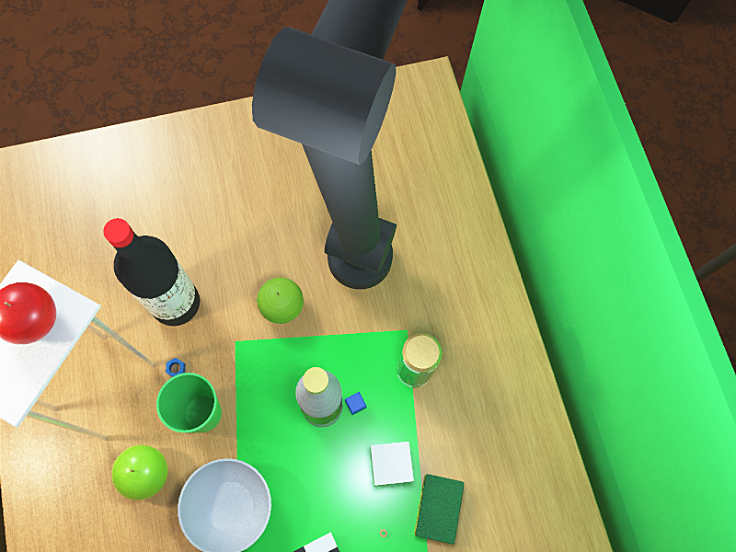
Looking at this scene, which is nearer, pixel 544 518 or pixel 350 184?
pixel 350 184

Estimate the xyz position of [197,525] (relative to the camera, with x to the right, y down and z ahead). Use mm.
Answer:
(-236, 345, 1014)

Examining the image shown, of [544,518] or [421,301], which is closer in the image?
[544,518]

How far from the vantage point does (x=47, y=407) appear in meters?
1.041

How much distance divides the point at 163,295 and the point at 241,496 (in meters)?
0.307

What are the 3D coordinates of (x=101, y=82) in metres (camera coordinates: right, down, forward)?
(-0.749, -0.544, 2.064)

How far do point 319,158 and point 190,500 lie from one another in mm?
615

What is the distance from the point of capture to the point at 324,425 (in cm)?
105.6

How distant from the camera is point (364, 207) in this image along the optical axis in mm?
793

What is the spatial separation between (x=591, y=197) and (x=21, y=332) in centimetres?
69.3

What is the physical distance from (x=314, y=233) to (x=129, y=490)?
0.466 meters

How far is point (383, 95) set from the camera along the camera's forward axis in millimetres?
536

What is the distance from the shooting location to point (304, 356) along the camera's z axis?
1.110 metres

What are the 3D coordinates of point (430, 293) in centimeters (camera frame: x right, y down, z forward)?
(9.7, 2.8, 114.6)

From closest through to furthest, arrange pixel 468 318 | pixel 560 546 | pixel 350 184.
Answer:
pixel 350 184 < pixel 560 546 < pixel 468 318

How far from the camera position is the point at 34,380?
787 mm

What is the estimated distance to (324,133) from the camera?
524 mm

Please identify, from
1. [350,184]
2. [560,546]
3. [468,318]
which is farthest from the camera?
[468,318]

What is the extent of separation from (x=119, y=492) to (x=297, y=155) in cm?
58.4

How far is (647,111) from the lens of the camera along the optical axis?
2078mm

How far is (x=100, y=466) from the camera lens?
3.457 ft

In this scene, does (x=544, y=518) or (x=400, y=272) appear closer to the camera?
(x=544, y=518)

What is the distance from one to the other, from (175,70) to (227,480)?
55.12 inches
